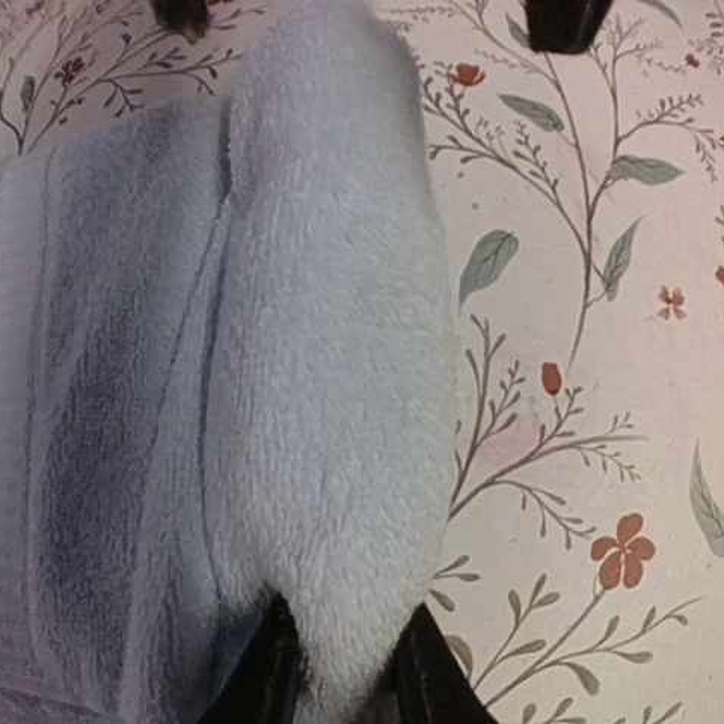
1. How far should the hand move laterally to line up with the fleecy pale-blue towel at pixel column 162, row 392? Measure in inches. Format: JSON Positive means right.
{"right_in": -1.7}
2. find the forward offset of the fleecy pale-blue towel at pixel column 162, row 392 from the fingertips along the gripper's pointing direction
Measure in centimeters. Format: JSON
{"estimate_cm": 3.4}
